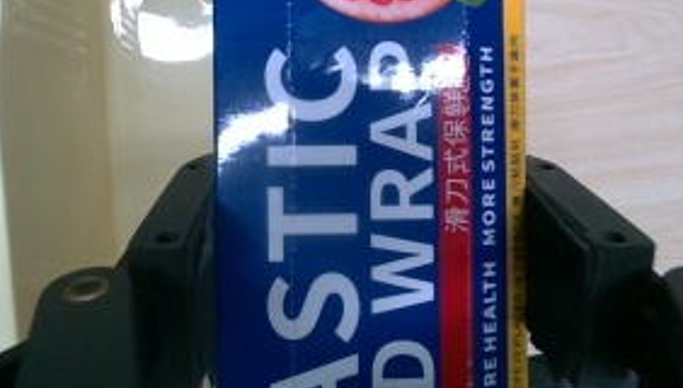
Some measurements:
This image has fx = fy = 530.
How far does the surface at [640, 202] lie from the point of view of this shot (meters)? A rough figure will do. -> Close to 0.43 m.
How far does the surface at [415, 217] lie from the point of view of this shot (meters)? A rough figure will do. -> Close to 0.08 m.
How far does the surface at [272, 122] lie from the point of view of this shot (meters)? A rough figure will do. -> Close to 0.08 m.
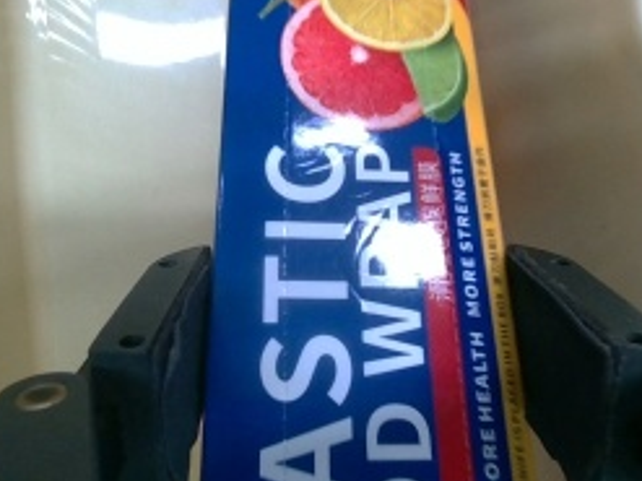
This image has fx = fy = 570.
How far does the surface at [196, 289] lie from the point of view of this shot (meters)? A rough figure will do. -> Close to 0.08 m.
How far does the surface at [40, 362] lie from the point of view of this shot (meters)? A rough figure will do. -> Close to 0.22 m.
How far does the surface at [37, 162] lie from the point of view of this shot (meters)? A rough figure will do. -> Close to 0.21 m.
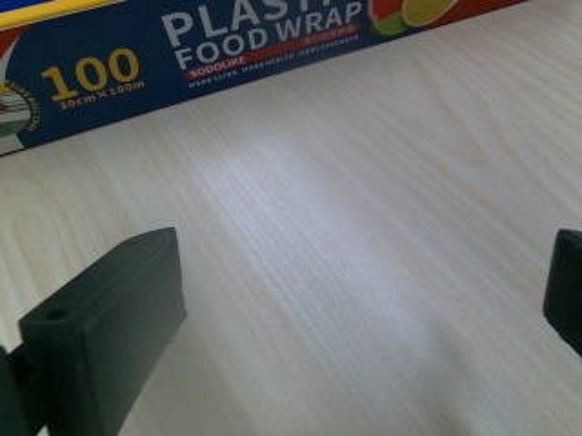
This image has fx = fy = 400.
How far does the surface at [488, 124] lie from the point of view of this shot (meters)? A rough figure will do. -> Close to 0.17 m.
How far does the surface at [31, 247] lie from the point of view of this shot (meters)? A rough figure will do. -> Close to 0.16 m.
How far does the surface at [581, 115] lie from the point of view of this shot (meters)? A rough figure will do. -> Close to 0.17 m.
